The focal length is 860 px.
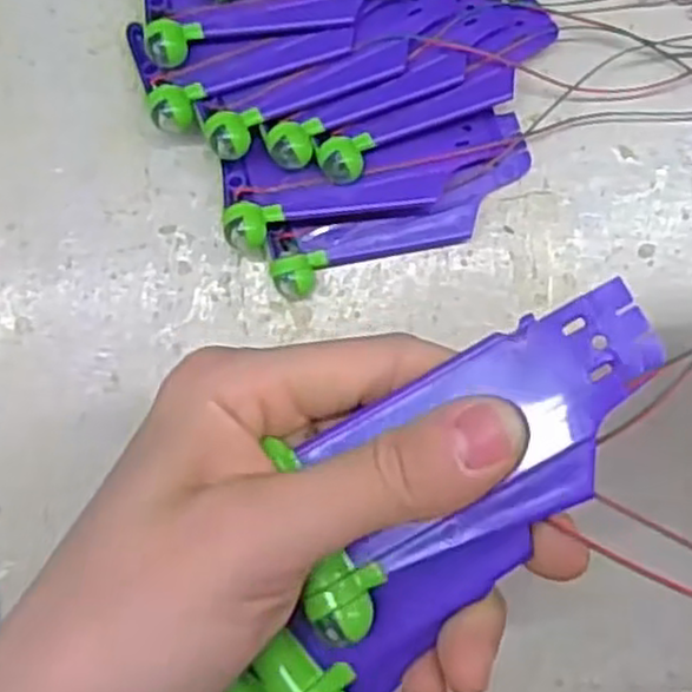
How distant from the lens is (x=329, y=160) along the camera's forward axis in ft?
0.86

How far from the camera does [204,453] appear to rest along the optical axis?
187 millimetres

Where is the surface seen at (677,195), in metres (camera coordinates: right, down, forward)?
(0.114, -0.052, 0.280)

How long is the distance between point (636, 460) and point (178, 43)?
7.85 inches

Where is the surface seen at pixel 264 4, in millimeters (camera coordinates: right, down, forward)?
(-26, -111, 269)

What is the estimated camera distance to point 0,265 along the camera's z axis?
0.924 feet

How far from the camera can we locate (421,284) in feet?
0.93

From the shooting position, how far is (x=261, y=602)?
6.75 inches

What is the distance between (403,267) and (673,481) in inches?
4.54

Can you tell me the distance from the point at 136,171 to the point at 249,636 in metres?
0.16

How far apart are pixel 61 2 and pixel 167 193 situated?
0.235ft

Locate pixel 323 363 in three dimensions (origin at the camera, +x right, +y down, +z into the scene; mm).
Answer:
(-4, 3, 199)

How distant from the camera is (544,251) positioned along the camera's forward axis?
0.923 feet

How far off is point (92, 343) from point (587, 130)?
175mm

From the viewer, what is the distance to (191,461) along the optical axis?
0.19m

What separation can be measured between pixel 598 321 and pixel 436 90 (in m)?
0.12

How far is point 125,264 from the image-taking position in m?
0.28

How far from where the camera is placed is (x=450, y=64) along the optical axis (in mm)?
265
